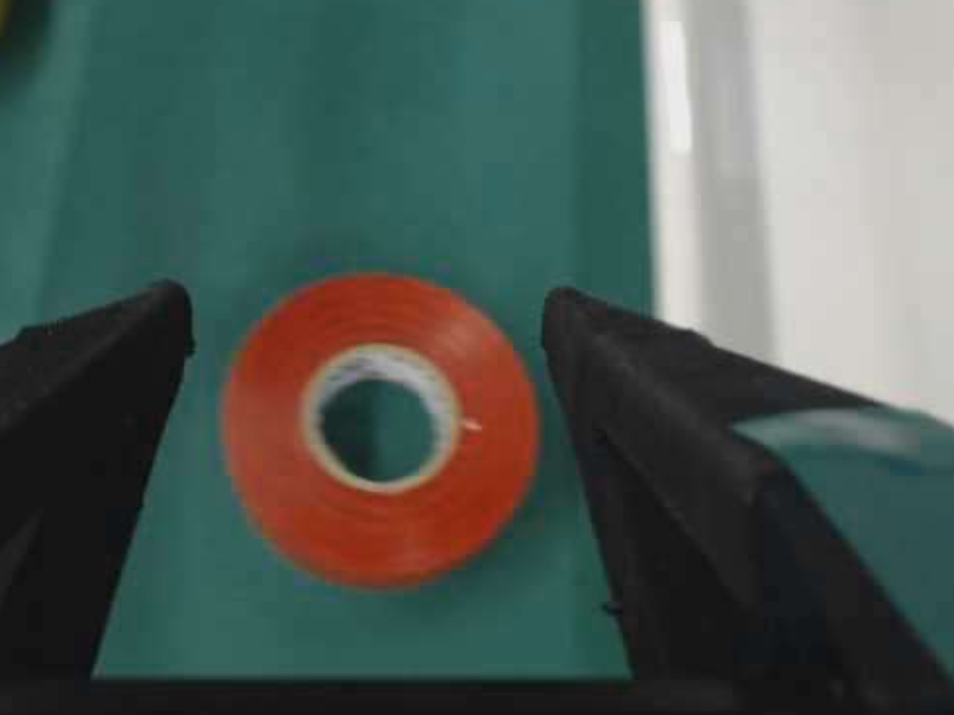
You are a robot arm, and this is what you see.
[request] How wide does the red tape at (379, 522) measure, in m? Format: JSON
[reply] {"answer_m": 0.075}
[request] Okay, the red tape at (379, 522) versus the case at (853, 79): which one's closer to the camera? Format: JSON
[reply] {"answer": "red tape"}
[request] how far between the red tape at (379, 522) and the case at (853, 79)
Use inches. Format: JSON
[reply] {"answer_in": 7.8}
